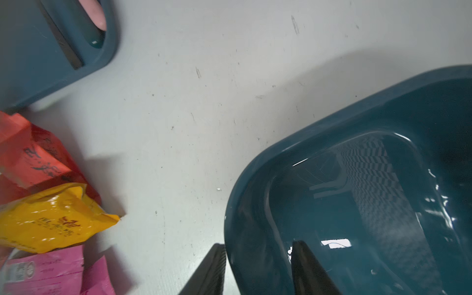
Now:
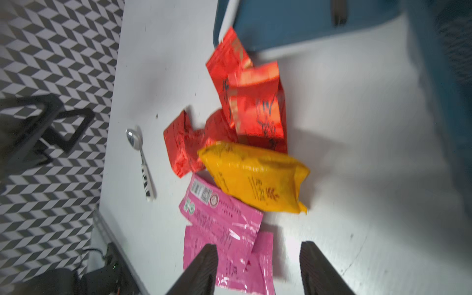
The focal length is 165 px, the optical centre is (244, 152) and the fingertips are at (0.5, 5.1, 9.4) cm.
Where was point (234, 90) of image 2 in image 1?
out of view
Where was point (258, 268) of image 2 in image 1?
[103, 294]
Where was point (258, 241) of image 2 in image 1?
[91, 272]
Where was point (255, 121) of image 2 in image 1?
[31, 169]
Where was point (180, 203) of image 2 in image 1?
out of view
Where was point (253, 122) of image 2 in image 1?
[31, 171]
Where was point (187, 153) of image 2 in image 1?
out of view
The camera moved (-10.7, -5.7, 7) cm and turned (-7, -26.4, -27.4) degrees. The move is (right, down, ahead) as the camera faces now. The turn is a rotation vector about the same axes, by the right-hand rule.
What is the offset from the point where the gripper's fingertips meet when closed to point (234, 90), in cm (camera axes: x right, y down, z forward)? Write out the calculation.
In image 1: out of view, so can't triangulate
Depth ≈ 16.5 cm
Right of the camera ≈ -1.0 cm
Down from the camera ≈ -5.8 cm
Offset = (right, down, depth) - fingertips = (-1.0, -5.8, 16.5) - (0.5, 5.1, 9.4) = (-1.5, -10.9, 7.1) cm
Would closing now pinch that exact spot? no
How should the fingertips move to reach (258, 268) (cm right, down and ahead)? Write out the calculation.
In image 1: (103, 294)
Lens distortion: small
With the camera's turn undone = (103, 294) rotated by (7, 26.4, 27.4) degrees = (177, 193)
Parallax in x = 177 - 258 = -81 px
Pixels from centre = 177 - 244 = -67 px
Depth = (focal length * move right - pixels from centre * move ahead) / parallax = (165 * (-10.7) - (-67) * 7) / (-81) = (-1765.5 - (-469)) / (-81) = -1296.5 / (-81) = 16.0 cm
Right of the camera ≈ 1.4 cm
Down from the camera ≈ 10.5 cm
Offset = (right, down, depth) - fingertips = (1.4, 10.5, 16.0) - (0.5, 5.1, 9.4) = (0.9, 5.4, 6.6) cm
Would closing now pinch that exact spot? no
